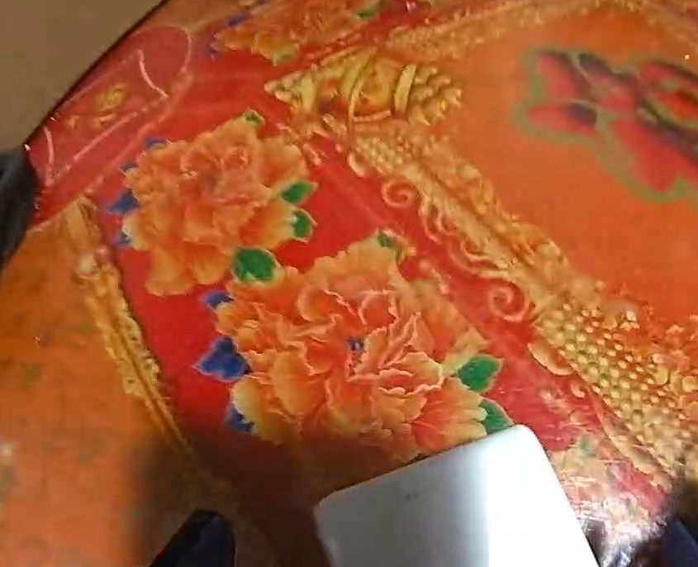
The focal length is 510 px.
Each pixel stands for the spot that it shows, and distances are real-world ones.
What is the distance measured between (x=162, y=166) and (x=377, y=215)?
0.369 feet

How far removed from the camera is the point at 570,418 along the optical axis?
143 mm

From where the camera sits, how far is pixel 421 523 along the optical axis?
102mm

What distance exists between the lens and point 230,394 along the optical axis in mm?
166

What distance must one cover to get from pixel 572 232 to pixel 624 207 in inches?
1.14

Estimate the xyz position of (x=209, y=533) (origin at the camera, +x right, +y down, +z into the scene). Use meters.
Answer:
(-0.032, 0.051, 0.096)

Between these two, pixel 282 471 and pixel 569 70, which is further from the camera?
pixel 569 70

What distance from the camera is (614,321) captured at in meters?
0.158

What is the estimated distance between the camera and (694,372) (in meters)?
0.143

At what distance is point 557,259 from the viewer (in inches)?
6.83

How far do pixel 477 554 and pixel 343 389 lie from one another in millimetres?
75

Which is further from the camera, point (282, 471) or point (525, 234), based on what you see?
point (525, 234)

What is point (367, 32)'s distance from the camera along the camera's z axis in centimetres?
26.6

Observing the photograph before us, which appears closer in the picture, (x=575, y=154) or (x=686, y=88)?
(x=575, y=154)

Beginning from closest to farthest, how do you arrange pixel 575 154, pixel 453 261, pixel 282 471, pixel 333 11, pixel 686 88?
1. pixel 282 471
2. pixel 453 261
3. pixel 575 154
4. pixel 686 88
5. pixel 333 11

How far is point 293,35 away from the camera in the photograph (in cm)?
27.5

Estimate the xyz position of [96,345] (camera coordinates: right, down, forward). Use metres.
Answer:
(-0.103, 0.020, 0.185)

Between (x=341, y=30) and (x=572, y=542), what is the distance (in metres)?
0.277

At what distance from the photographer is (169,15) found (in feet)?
1.067

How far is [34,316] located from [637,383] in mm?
246

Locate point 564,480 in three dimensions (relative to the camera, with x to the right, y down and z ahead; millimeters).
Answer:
(64, 59, 134)

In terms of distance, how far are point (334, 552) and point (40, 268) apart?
0.645 feet

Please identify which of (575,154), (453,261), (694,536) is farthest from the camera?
(575,154)
